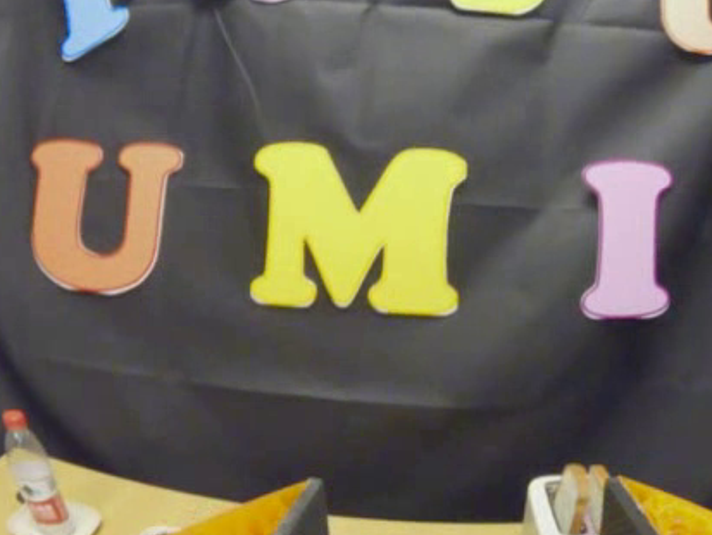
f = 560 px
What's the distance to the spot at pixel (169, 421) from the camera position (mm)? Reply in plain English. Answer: From where the picture was taken, the spot at pixel (169, 421) is about 914 millimeters away.
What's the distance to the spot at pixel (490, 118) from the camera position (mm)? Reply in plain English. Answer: From where the picture was taken, the spot at pixel (490, 118) is about 866 millimeters away.
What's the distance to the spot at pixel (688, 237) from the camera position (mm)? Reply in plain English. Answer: From where the picture was taken, the spot at pixel (688, 237) is about 822 millimeters away.
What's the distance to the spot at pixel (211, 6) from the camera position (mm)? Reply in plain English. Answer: From where the picture was taken, the spot at pixel (211, 6) is about 905 millimeters away.
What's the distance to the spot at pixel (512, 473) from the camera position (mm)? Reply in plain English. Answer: From where the picture was taken, the spot at pixel (512, 473) is about 874 millimeters away.
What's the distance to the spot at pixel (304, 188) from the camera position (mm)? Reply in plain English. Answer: From where the picture was taken, the spot at pixel (304, 188) is about 897 millimeters away.
